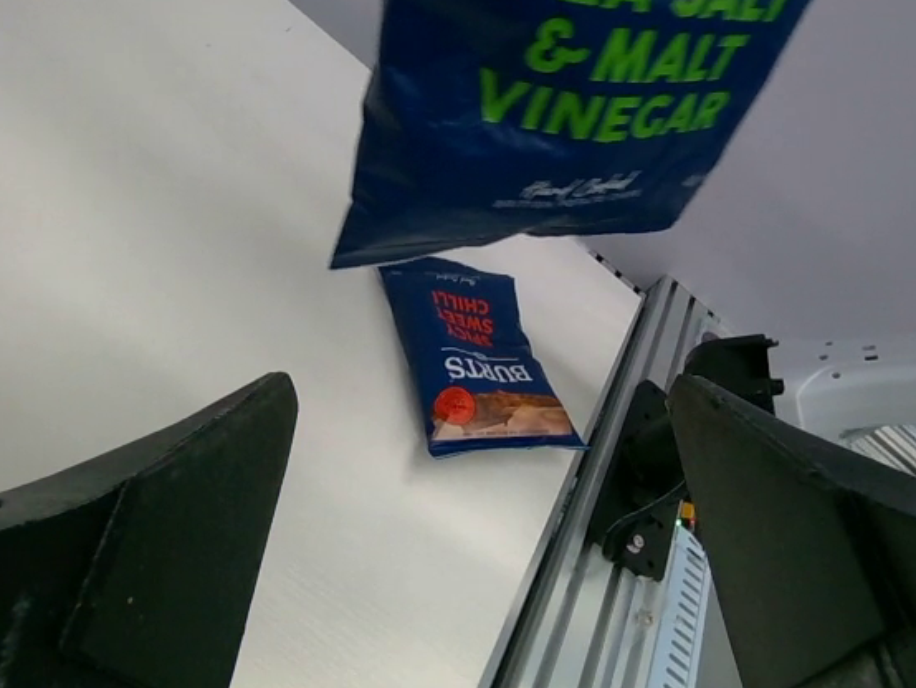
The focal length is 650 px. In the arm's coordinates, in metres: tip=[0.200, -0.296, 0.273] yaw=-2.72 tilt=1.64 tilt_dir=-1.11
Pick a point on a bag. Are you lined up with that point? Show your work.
Bag: at (486, 397)
Spot straight below the gripper: (213, 679)
Gap right in the image ≈ 0.128 m
Gap up in the image ≈ 0.198 m
Image right, in the arm's axes = (cos(yaw), sin(yaw)) = (cos(-2.72), sin(-2.72)) = (-0.912, -0.409)
Image up, in the arm's axes = (-sin(yaw), cos(yaw)) = (0.409, -0.912)
Move = gap right × image right + gap up × image up = 0.128 × (-0.912, -0.409) + 0.198 × (0.409, -0.912) = (-0.036, -0.233) m
Goal = tip + move = (0.200, -0.296) + (-0.036, -0.233) = (0.164, -0.529) m
Length of the move = √((-0.036)² + (-0.233)²) = 0.236 m
Lined up (within 0.02 m)? 0.236 ≥ 0.02, so no
